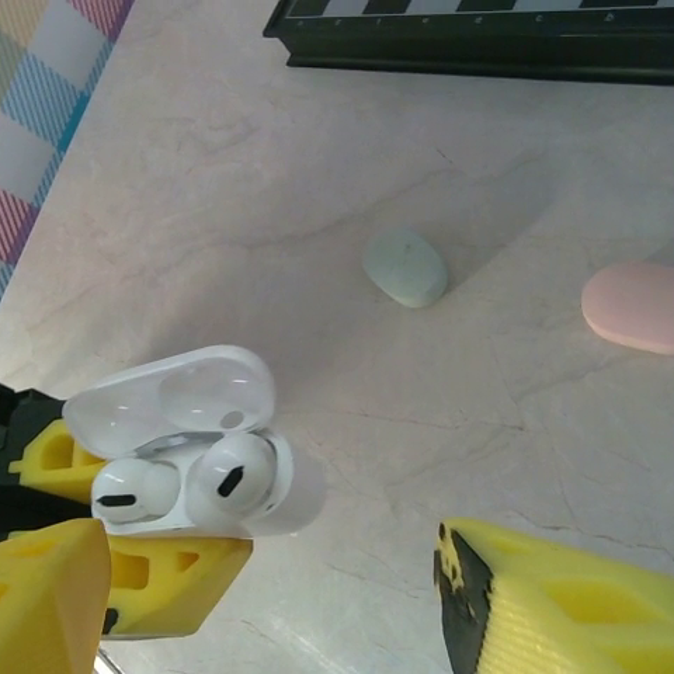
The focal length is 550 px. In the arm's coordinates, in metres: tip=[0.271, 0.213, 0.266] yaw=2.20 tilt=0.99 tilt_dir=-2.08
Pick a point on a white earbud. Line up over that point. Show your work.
White earbud: pixel (132, 490)
Going straight down, the gripper lands at: (530, 562)
Gap right in the picture ≈ -0.047 m
Gap up in the picture ≈ 0.016 m
Picture right, in the arm's axes = (cos(yaw), sin(yaw)) = (cos(2.20), sin(2.20)) = (-0.589, 0.808)
Picture up, in the arm's axes = (-sin(yaw), cos(yaw)) = (-0.808, -0.589)
Move = gap right × picture right + gap up × picture up = -0.047 × (-0.589, 0.808) + 0.016 × (-0.808, -0.589) = (0.015, -0.047) m
New position = tip + move = (0.271, 0.213) + (0.015, -0.047) = (0.286, 0.166) m
Distance to move = √(0.015² + (-0.047)²) = 0.049 m
Lined up to begin with (within 0.02 m)? 0.049 ≥ 0.02, so no
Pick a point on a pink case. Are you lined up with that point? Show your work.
Pink case: pixel (641, 305)
Going straight down, the gripper lands at: (530, 562)
Gap right in the picture ≈ 0.077 m
Gap up in the picture ≈ 0.118 m
Picture right, in the arm's axes = (cos(yaw), sin(yaw)) = (cos(2.20), sin(2.20)) = (-0.589, 0.808)
Picture up, in the arm's axes = (-sin(yaw), cos(yaw)) = (-0.808, -0.589)
Move = gap right × picture right + gap up × picture up = 0.077 × (-0.589, 0.808) + 0.118 × (-0.808, -0.589) = (-0.141, -0.007) m
New position = tip + move = (0.271, 0.213) + (-0.141, -0.007) = (0.130, 0.206) m
Distance to move = √((-0.141)² + (-0.007)²) = 0.141 m
Lined up (within 0.02 m)? 0.141 ≥ 0.02, so no
